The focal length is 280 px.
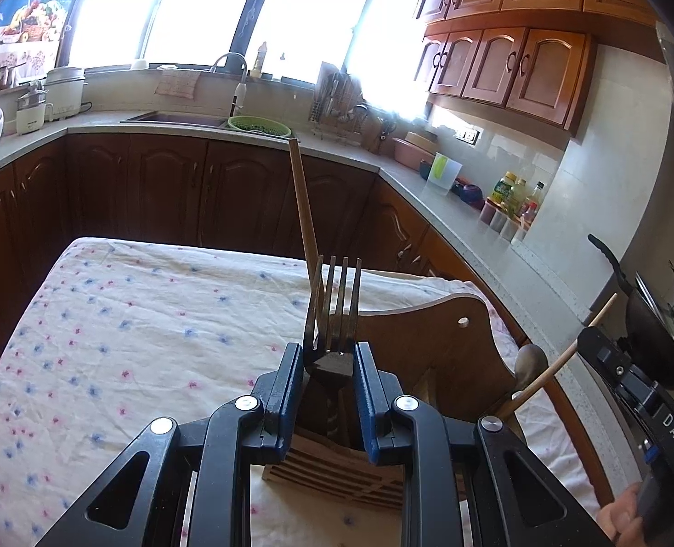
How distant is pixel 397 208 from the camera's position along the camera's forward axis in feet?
3.247

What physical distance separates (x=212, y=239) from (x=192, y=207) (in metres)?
0.179

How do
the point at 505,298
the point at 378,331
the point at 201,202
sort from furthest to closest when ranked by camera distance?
the point at 201,202, the point at 505,298, the point at 378,331

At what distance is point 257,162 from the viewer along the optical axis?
1026mm

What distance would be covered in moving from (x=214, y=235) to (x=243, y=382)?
1052mm

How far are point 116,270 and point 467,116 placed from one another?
177.7cm

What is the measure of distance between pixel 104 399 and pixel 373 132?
5.190 ft

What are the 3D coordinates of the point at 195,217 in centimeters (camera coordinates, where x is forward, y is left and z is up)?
(109.2, 60.3, 24.4)

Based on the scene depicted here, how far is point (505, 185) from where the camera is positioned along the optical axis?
40.86 inches

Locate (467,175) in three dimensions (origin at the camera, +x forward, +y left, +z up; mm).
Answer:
(1350, -708, 528)

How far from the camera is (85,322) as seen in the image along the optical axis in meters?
0.218

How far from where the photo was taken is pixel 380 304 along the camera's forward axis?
42.1 centimetres

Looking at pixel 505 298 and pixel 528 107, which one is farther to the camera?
pixel 528 107

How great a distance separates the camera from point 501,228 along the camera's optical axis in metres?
0.918

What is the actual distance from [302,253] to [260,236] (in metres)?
0.219

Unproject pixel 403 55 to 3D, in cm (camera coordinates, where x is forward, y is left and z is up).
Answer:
(143.6, -45.6, 144.4)

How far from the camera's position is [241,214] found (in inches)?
44.94

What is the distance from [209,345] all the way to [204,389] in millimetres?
55

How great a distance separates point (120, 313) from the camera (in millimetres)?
252

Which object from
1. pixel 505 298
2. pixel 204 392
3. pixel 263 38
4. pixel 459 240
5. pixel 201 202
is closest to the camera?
pixel 204 392

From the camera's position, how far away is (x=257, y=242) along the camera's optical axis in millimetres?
1234

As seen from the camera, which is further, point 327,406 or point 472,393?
point 472,393
